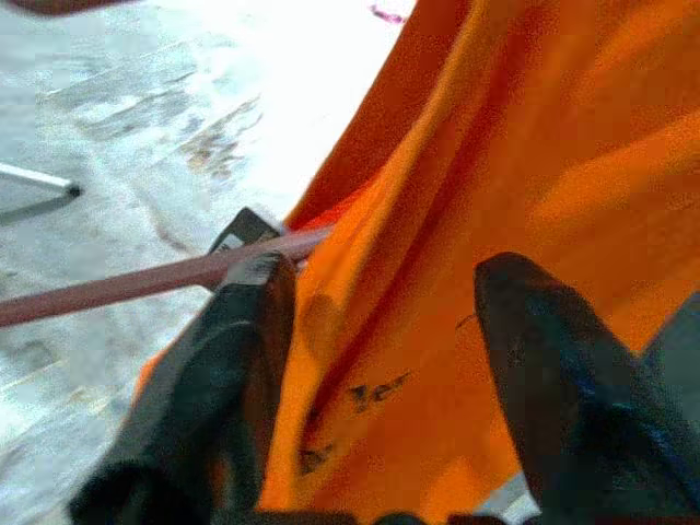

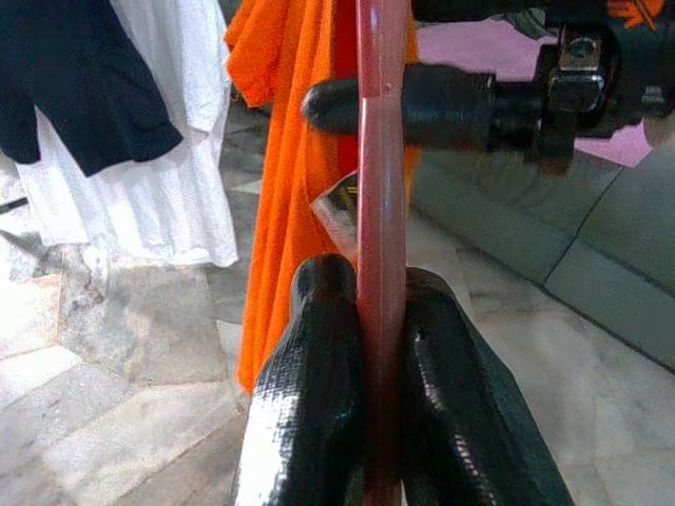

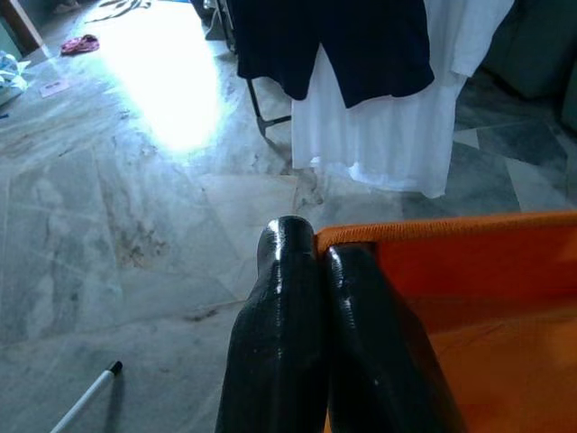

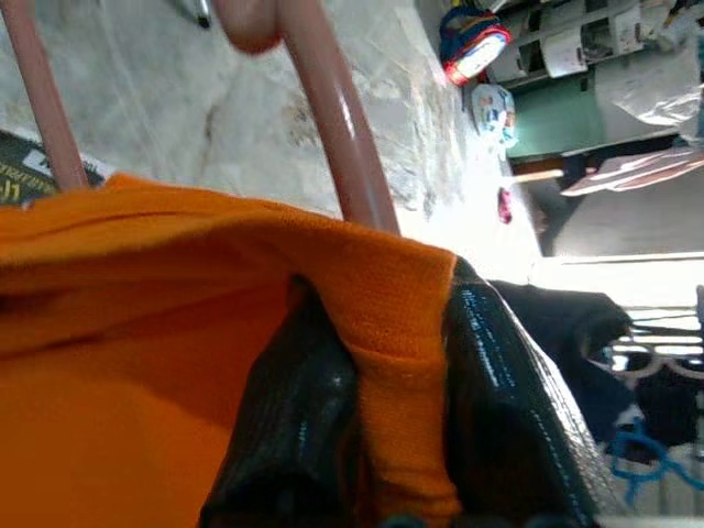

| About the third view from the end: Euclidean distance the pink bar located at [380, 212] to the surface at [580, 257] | 976 mm. |
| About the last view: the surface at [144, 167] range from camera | 844 mm. |
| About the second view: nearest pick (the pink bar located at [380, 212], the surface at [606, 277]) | The pink bar located at [380, 212]. |
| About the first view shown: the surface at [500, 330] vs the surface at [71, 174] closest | The surface at [500, 330]. |
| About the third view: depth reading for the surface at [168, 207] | 1102 mm. |
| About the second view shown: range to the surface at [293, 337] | 65 mm. |
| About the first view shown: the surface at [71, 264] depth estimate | 823 mm. |
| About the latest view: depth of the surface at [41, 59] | 110 mm. |
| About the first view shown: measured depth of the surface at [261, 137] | 1256 mm. |
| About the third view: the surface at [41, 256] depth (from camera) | 1035 mm. |
